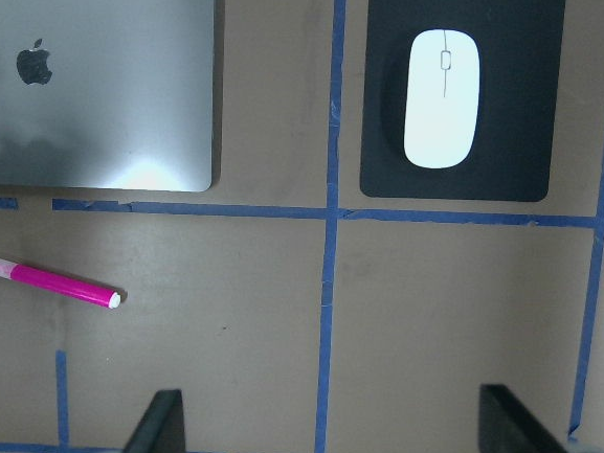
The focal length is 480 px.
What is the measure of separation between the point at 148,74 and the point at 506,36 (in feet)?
1.003

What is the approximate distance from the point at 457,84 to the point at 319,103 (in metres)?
0.115

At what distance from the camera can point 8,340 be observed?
451mm

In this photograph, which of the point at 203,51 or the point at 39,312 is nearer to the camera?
the point at 203,51

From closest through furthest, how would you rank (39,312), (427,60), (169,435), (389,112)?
(169,435)
(427,60)
(389,112)
(39,312)

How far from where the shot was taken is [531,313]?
444 mm

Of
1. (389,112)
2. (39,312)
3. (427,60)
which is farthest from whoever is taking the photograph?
(39,312)

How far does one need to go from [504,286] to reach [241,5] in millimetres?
337

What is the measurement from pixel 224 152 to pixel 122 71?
109 millimetres

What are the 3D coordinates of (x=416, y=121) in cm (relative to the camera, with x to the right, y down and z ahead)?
(9.4, -8.7, 40.0)

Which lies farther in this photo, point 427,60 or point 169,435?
point 427,60

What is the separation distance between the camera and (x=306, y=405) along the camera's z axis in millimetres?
458

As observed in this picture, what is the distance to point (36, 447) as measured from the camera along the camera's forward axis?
0.466 meters

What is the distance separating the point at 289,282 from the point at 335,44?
0.698 ft

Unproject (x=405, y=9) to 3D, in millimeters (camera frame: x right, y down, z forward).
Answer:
(87, -183, 405)

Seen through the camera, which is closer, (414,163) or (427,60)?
(427,60)

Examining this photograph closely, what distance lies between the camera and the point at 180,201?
430mm

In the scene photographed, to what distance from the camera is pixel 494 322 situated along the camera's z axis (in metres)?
0.445

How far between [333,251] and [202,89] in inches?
7.16

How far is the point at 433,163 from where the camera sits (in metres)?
0.410

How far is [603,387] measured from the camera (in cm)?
45.4

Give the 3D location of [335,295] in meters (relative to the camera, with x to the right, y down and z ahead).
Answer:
(0.030, 0.063, 0.443)

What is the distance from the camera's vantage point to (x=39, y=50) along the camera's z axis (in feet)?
1.337
